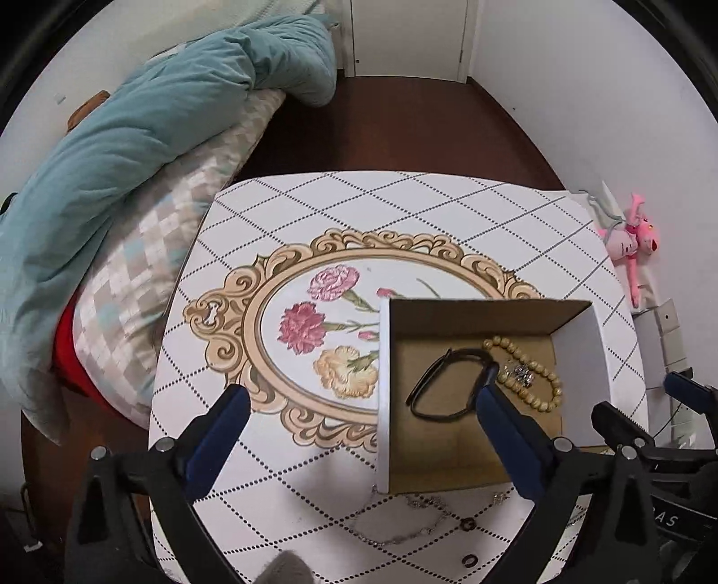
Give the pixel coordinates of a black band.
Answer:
[448, 382]

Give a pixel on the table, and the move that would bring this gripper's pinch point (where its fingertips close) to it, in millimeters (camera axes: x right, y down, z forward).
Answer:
(313, 207), offset (-56, -150, 177)

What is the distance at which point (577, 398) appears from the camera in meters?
0.176

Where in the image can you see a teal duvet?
[134, 148]

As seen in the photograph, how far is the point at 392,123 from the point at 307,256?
4.198 feet

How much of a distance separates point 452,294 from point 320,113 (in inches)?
59.04

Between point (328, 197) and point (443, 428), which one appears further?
point (328, 197)

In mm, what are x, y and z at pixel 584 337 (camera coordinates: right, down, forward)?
(189, 27, 177)

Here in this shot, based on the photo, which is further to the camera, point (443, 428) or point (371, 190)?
point (371, 190)

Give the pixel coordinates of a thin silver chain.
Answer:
[404,526]

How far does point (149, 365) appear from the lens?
0.246m

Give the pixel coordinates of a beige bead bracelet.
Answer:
(533, 377)

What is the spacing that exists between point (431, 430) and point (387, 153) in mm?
1144

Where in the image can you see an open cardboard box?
[579, 354]

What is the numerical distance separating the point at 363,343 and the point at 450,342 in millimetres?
76

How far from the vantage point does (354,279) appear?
26.4 centimetres

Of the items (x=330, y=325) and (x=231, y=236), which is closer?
(x=330, y=325)

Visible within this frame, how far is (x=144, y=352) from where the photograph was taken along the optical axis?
0.245 m

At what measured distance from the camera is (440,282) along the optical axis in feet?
0.853

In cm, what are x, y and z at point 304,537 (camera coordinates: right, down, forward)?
(-4.7, 19.0, 16.3)

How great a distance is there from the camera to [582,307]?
0.574 ft

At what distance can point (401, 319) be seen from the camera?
0.654 feet

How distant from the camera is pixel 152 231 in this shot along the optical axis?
27.8cm
